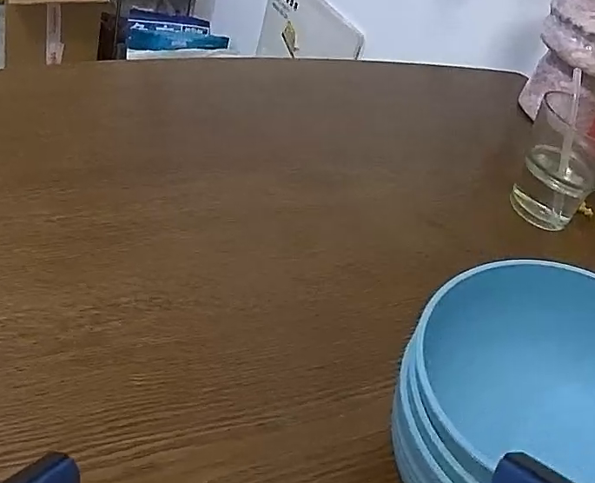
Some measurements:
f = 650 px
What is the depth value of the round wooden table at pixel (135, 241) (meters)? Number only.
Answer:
0.437
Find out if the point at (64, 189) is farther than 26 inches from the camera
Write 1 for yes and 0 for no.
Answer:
0
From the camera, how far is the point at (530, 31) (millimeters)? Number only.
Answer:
894
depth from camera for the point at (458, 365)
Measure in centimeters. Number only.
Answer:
35.1
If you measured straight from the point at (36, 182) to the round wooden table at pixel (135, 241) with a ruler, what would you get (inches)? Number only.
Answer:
3.9
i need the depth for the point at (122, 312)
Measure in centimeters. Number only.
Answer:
38.7
